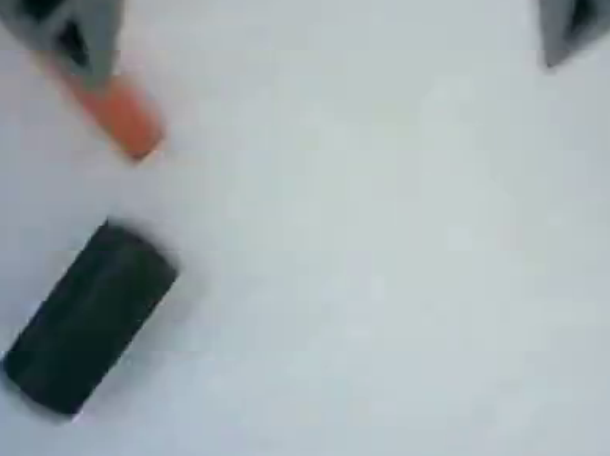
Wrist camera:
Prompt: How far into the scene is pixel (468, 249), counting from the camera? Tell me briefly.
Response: From the viewpoint of this photo, pixel (468, 249) is 29.9 cm away.

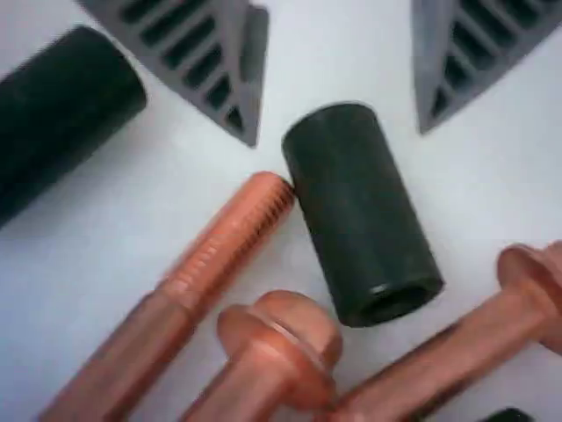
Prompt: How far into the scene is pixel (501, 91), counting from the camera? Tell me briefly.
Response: From the viewpoint of this photo, pixel (501, 91) is 14.5 cm away.

